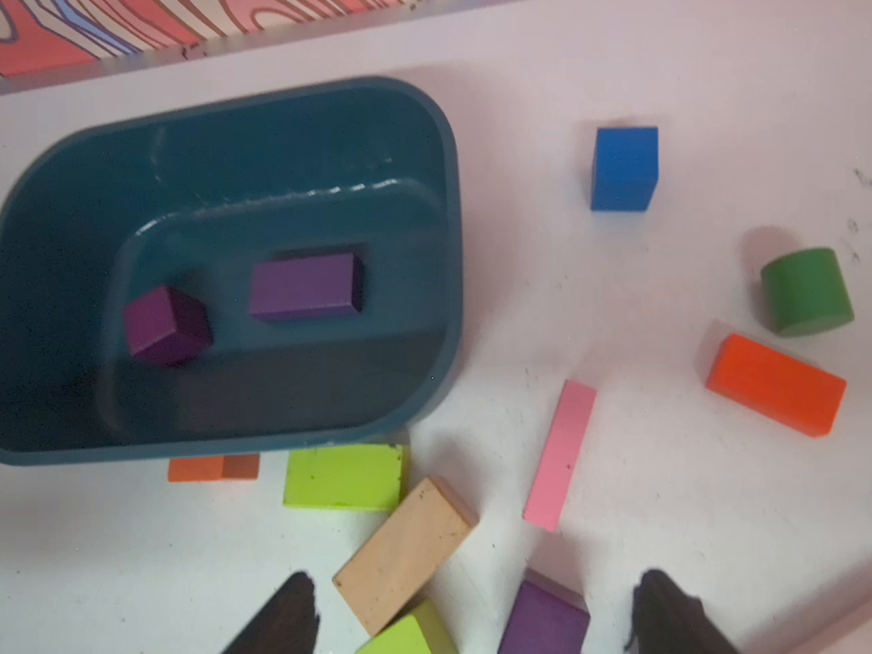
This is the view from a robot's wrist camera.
[request] How broad is the oblong bar?
[reply] 3cm
[request] Give the true size of the oblong bar along its longest axis.
[reply] 6cm
[request] Not the length, the width: how wide is the blue cube at (625, 168)?
[reply] 3cm
[request] Could you estimate how far the loose purple cube at (543, 636) is from the camera?
[reply] 19cm
[request] Hey, which is nearer the camera, the green cylinder or the small cube at (167, 324)?
[reply] the green cylinder
[request] In the actual world, the small cube at (167, 324) is how far from the table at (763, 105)?
[reply] 35cm
